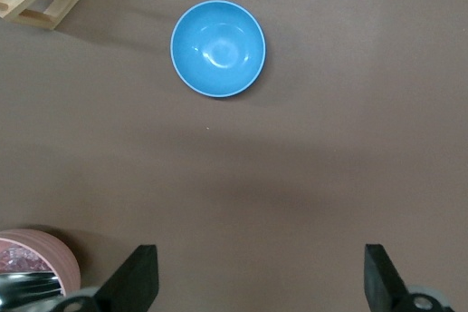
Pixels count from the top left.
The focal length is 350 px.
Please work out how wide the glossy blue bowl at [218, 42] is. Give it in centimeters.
13.5 cm
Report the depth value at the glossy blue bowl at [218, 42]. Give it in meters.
0.532 m
